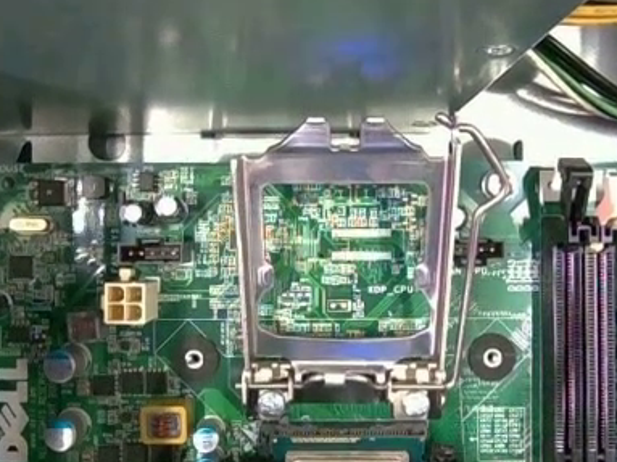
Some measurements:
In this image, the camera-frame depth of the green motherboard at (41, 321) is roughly 16.1 cm.
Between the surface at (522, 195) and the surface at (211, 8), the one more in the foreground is the surface at (211, 8).
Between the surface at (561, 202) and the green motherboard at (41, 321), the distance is 13.3 cm.
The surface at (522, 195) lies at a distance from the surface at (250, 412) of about 8.8 cm.
